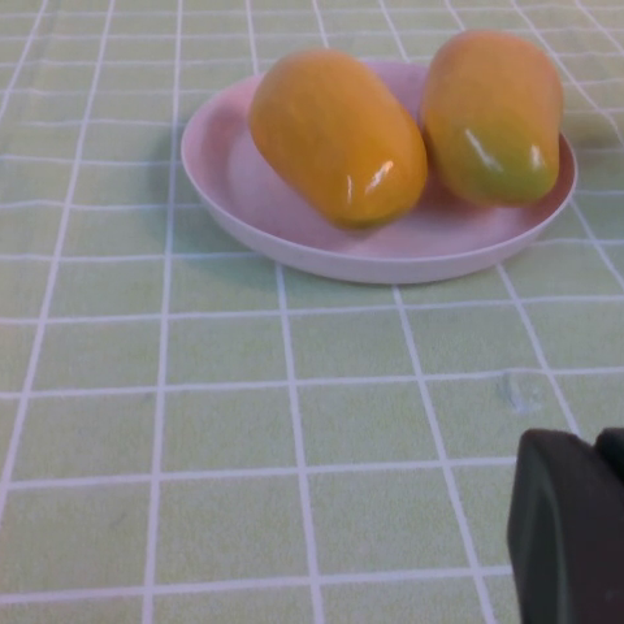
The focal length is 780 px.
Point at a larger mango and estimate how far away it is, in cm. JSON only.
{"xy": [332, 130], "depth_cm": 33.0}
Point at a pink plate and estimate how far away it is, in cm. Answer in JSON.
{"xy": [447, 239], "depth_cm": 35.4}
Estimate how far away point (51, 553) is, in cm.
23.7
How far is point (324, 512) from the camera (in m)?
0.248
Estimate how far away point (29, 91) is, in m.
0.464
